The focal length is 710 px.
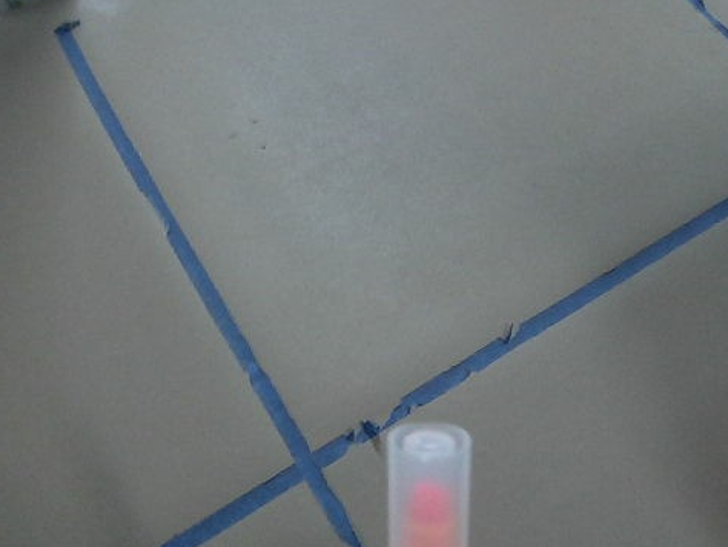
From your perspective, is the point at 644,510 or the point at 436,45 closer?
the point at 644,510

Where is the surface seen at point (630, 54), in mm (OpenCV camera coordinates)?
(182, -150, 488)

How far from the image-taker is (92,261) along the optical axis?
41.9 cm

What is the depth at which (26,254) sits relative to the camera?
16.57 inches

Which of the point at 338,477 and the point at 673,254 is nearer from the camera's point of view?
the point at 338,477

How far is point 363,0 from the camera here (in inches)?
20.01

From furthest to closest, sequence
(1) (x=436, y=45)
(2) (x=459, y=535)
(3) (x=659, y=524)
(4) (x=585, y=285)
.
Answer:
(1) (x=436, y=45) → (4) (x=585, y=285) → (3) (x=659, y=524) → (2) (x=459, y=535)

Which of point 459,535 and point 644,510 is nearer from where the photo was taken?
point 459,535

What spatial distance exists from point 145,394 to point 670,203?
328 millimetres

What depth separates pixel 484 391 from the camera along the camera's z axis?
38.4cm

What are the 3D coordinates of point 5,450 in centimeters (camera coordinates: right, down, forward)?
(-18.5, 9.2, 37.1)

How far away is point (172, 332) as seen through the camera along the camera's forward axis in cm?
40.0

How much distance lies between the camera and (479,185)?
0.442 meters

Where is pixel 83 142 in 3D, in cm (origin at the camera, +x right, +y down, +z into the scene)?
(-17.7, -8.3, 45.5)

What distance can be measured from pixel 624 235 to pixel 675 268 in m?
0.034

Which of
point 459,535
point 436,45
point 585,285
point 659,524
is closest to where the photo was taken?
point 459,535

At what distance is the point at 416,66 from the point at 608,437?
0.267 m

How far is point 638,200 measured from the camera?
1.434ft

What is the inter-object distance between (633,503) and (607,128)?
23.5cm

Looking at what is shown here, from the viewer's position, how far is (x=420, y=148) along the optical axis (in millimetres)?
454

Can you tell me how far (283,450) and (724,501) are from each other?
22.7 cm

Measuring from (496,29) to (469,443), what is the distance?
0.292 metres

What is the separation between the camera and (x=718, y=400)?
1.251 ft
